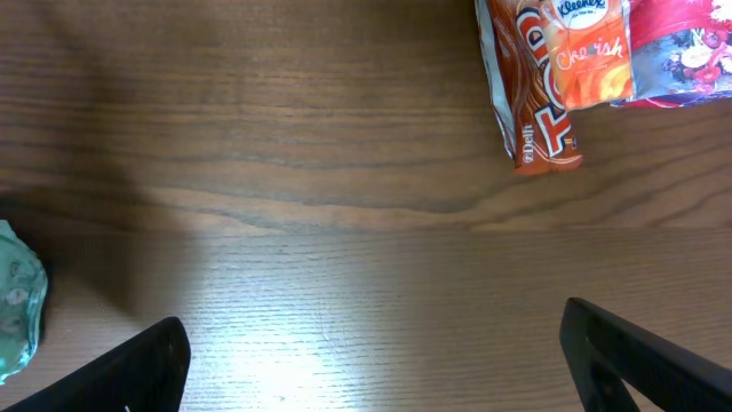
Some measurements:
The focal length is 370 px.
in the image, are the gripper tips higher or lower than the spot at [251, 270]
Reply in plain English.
The gripper tips are lower in the image.
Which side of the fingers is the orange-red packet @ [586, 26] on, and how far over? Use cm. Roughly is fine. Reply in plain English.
Relative to the jaws, the side-to-side position of the orange-red packet @ [586, 26] is 14 cm to the right.
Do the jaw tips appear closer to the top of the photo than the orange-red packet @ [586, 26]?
No.
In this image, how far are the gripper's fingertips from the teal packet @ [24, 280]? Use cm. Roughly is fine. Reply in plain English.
Distance from the claw tips to the teal packet @ [24, 280] is estimated at 26 cm.
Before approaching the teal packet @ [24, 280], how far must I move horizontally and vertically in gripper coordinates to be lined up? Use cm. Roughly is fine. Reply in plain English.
Aligning the claw with the teal packet @ [24, 280] in the gripper's own frame takes 22 cm to the left and 7 cm down.
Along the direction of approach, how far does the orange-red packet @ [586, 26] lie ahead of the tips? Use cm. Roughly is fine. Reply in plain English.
Along the gripper's pointing direction, the orange-red packet @ [586, 26] lies ahead of the fingertips by 19 cm.
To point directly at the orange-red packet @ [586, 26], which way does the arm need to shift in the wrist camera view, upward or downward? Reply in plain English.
To aim directly at the orange-red packet @ [586, 26], the end effector must shift, in its own camera frame, up.
